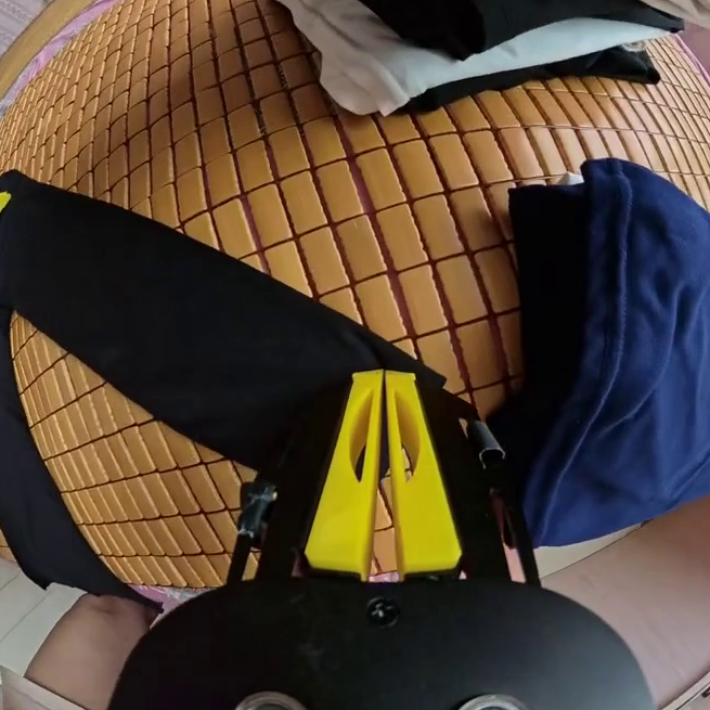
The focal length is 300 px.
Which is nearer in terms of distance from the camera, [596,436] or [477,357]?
[596,436]

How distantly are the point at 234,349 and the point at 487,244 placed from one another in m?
0.158

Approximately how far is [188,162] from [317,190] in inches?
4.05

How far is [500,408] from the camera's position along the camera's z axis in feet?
0.534

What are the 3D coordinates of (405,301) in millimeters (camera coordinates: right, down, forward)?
(28, -30, 165)

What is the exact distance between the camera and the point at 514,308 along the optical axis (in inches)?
6.19

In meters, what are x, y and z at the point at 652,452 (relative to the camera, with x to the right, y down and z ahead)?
(0.160, 0.051, 0.108)

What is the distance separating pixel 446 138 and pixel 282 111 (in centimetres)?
10.8

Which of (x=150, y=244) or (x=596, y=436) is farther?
(x=150, y=244)

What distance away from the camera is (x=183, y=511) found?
0.195m

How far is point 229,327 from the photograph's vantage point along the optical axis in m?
0.171

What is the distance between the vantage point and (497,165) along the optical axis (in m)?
0.152

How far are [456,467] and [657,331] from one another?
0.382 ft

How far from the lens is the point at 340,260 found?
0.168m

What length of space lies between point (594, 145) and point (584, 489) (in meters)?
0.233

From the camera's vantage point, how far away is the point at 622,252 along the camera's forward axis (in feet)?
0.307

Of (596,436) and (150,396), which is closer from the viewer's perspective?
(596,436)

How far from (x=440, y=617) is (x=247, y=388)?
0.520 ft

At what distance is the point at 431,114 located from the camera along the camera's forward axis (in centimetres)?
15.3

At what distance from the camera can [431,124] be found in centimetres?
15.4

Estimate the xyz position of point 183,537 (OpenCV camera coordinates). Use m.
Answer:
(-0.143, 0.143, 0.199)
